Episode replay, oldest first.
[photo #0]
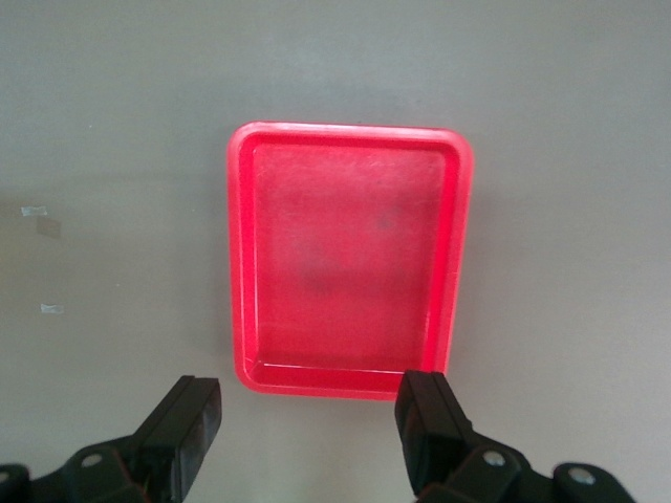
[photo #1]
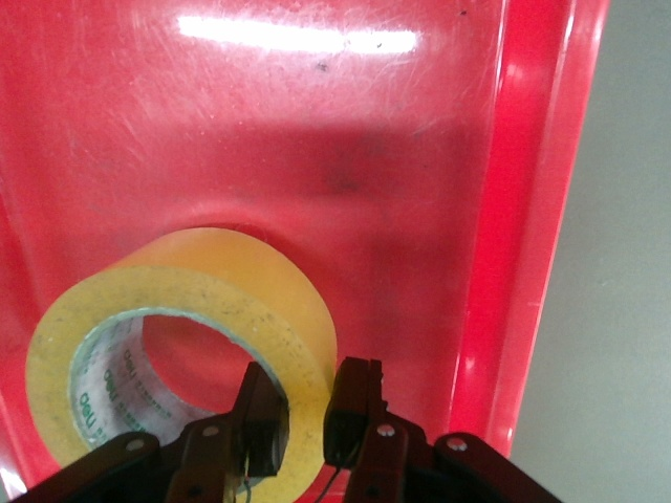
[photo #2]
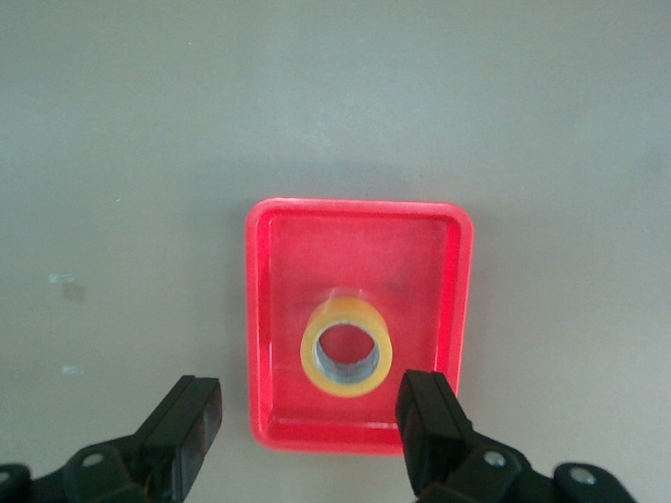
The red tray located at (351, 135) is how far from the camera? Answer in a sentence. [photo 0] The red tray located at (351, 135) has a depth from the camera of 43.3 centimeters.
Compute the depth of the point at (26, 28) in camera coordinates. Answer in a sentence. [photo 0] The range from the camera to the point at (26, 28) is 44.0 centimeters.
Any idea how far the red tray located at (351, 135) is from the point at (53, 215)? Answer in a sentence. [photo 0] The vector from the red tray located at (351, 135) to the point at (53, 215) has a length of 38.0 centimeters.
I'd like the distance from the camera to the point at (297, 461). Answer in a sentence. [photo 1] The point at (297, 461) has a depth from the camera of 13.5 centimeters.
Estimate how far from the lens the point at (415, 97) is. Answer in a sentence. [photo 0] Seen from the camera, the point at (415, 97) lies at a depth of 44.1 centimeters.
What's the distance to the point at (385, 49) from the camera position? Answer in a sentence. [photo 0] Looking through the camera, the point at (385, 49) is about 42.9 centimeters away.
